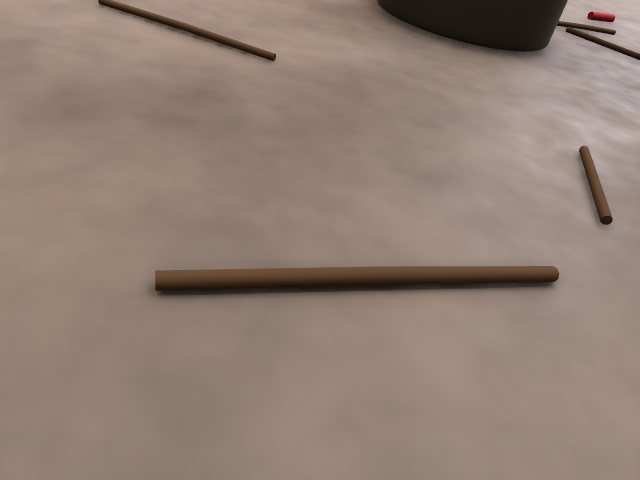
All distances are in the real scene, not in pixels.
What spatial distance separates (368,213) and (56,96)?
27.0 cm

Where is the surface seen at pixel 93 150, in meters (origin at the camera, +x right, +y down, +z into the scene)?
(-0.160, -0.063, 0.363)

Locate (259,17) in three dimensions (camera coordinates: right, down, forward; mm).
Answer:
(-83, -304, 704)

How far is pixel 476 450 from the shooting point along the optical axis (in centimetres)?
22.9

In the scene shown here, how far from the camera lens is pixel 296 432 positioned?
0.720 feet

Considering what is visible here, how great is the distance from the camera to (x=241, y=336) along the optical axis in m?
0.26

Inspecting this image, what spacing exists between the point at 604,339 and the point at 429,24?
630 millimetres

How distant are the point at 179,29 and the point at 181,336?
1.539 ft

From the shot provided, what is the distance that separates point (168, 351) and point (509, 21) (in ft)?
2.44

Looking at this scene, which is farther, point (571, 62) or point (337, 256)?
point (571, 62)

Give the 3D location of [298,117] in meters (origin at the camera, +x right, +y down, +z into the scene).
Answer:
(-0.020, -0.112, 0.472)

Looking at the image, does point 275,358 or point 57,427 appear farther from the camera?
point 275,358

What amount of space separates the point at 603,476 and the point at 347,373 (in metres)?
0.12

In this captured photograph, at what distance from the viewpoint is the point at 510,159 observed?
48.7 centimetres

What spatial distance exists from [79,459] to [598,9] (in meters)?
1.59

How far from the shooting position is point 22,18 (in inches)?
21.09

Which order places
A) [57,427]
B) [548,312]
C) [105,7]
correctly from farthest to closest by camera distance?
[105,7] > [548,312] > [57,427]

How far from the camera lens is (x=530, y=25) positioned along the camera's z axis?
78.8 centimetres

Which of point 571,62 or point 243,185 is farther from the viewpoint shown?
point 571,62

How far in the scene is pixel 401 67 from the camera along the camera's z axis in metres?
0.65

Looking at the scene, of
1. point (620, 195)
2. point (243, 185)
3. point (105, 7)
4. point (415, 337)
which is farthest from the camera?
point (105, 7)

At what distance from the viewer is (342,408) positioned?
0.766 ft

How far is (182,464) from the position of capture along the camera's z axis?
199mm
